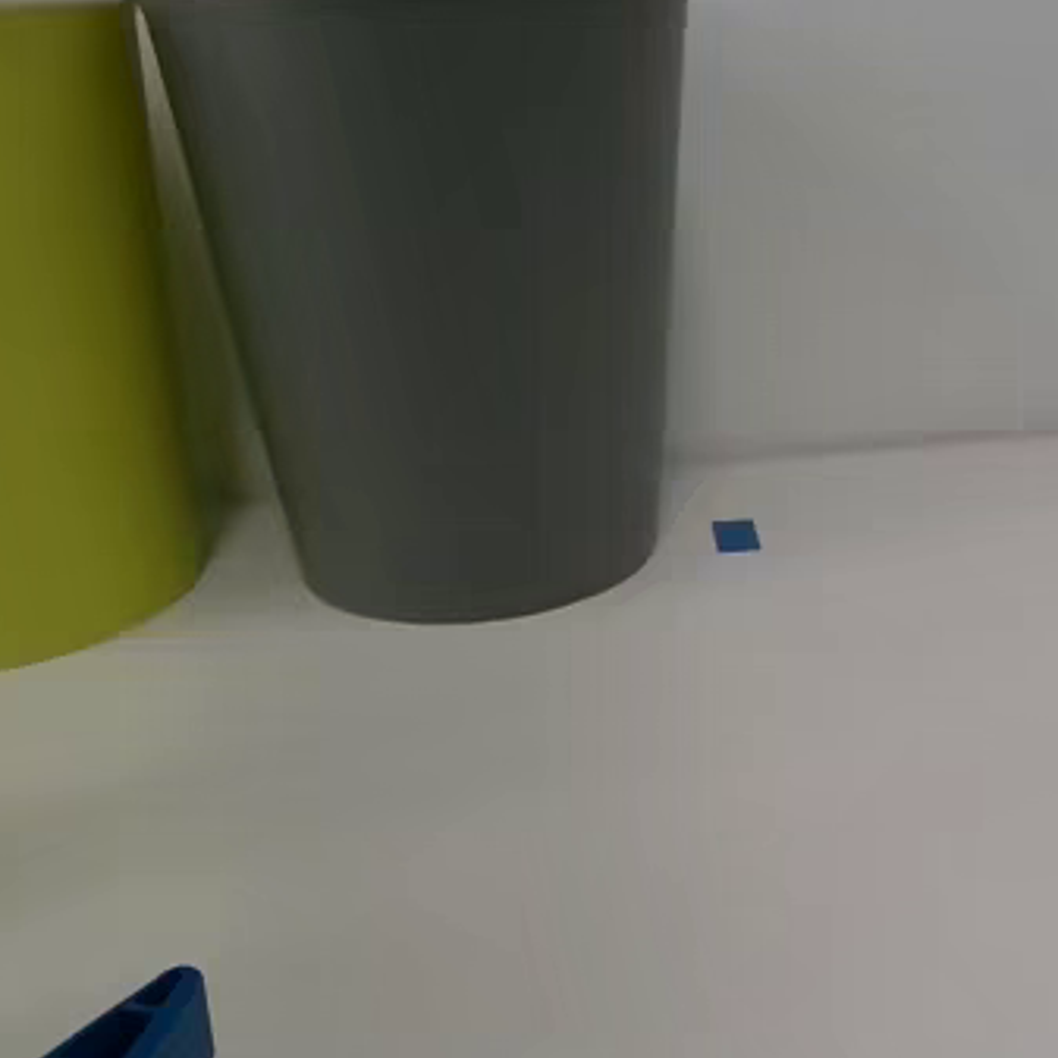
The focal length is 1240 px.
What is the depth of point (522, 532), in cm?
47.3
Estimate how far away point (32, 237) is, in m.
0.42
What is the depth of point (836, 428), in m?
0.65
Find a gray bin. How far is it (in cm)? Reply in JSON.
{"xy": [444, 271], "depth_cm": 41.8}
